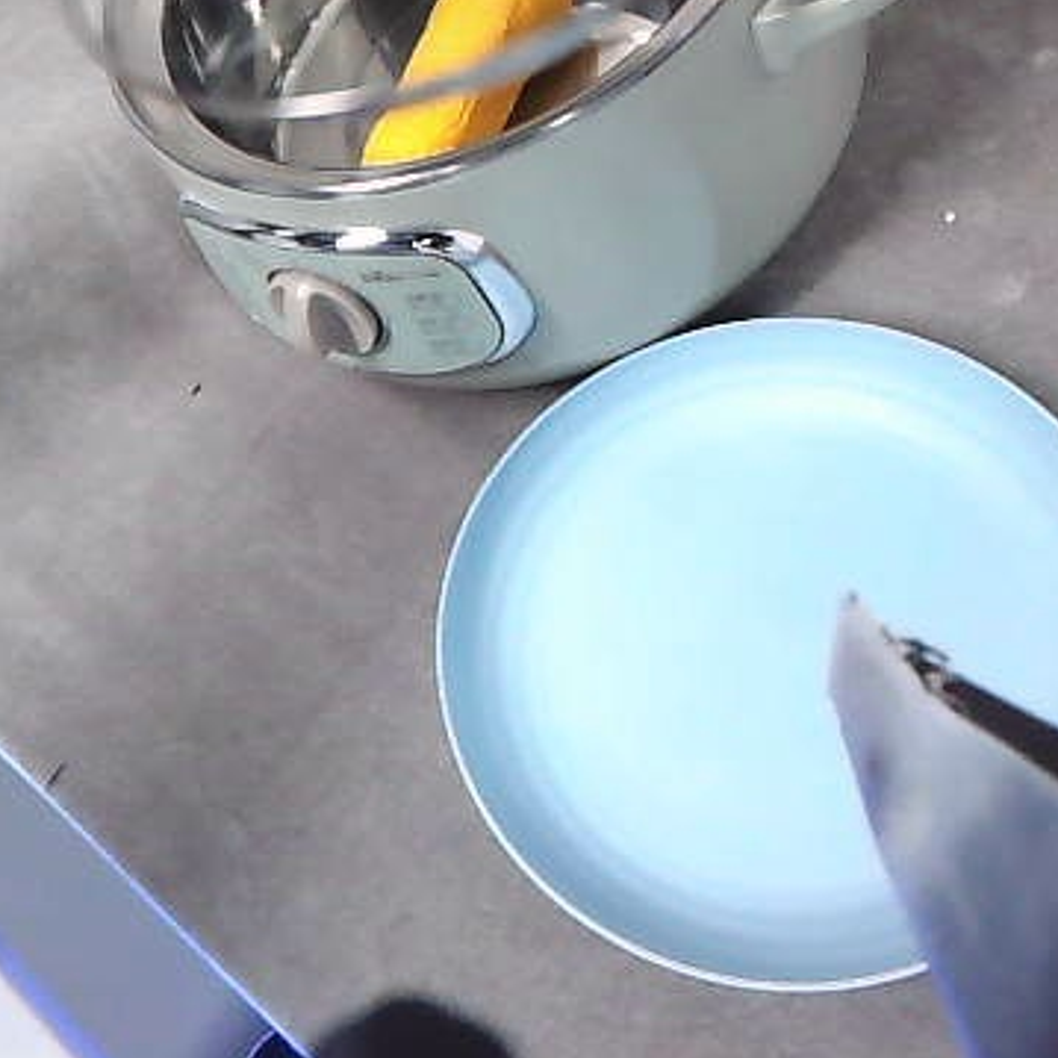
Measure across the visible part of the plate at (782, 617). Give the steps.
Real size: about 20.0 cm
Opposite edges: (533, 882), (1033, 402)
Apparent size = sqrt((1033 - 533)^2 + (882 - 402)^2) = 693 px
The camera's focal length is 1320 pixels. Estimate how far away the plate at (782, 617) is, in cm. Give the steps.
Distance from the camera = focal length * real size / apparent size = 1320 * 20.0 / 693 = 38.1 cm
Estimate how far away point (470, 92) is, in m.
0.45
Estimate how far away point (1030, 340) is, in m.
0.42
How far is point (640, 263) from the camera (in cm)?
41.0
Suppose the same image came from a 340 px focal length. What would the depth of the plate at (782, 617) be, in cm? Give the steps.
Distance from the camera = focal length * real size / apparent size = 340 * 20.0 / 693 = 9.8 cm
